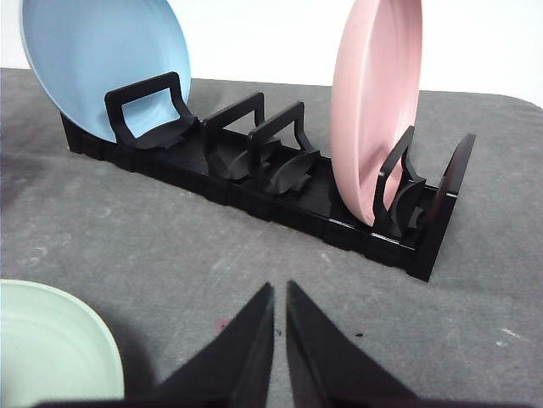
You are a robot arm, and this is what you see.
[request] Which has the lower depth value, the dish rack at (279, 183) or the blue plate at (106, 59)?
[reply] The dish rack
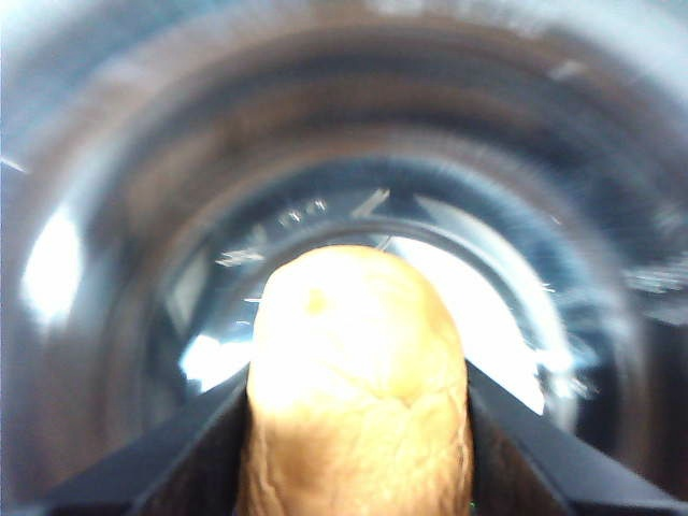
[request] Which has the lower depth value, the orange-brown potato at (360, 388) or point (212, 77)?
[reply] The orange-brown potato at (360, 388)
